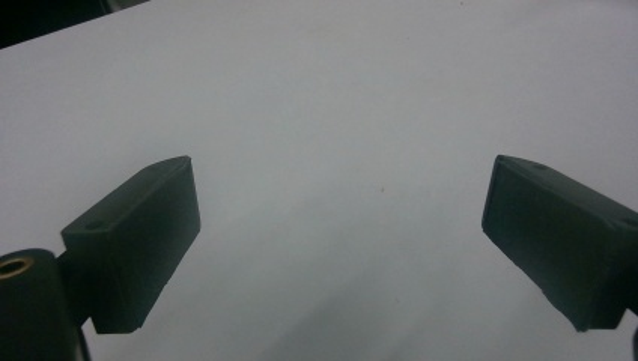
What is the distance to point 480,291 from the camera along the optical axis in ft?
0.428

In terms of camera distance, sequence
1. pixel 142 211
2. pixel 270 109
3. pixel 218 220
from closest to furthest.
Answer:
pixel 142 211
pixel 218 220
pixel 270 109

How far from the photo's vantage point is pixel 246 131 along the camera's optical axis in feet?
0.685

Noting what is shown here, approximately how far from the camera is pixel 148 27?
13.12 inches

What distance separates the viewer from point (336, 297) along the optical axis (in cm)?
13.3

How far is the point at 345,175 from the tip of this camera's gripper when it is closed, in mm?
70

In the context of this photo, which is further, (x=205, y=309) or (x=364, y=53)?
(x=364, y=53)

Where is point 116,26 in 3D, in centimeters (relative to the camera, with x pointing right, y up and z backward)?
(-21.5, 16.4, -34.4)

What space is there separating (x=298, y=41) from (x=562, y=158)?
8.57 inches

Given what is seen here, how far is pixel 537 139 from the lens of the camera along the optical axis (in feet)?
0.607

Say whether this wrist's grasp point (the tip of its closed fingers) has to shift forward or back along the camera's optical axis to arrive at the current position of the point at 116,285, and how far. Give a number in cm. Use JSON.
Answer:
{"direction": "back", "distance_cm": 4.4}

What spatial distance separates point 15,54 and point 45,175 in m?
0.211

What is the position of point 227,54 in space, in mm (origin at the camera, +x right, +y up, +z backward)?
(-79, 108, -280)

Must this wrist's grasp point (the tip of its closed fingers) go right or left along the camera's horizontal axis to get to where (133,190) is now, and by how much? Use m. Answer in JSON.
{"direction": "left", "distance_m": 0.048}

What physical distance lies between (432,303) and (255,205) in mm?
94

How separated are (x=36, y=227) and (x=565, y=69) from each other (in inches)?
13.51

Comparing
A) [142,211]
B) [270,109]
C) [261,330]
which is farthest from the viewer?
[270,109]

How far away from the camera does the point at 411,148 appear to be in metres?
0.187

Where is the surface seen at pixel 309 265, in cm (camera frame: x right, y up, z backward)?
(-0.4, -3.7, -14.4)

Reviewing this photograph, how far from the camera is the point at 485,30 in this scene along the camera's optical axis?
0.906 ft

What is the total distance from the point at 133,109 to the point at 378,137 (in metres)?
0.177

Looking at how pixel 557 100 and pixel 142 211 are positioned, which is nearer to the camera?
pixel 142 211

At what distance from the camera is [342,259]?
14.4 centimetres

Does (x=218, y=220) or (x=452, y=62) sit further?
(x=452, y=62)

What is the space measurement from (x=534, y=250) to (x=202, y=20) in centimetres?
36.2

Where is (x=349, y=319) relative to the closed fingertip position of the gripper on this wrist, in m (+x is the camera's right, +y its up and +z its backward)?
(0.007, -0.059, -0.019)

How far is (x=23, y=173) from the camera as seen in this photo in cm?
19.8
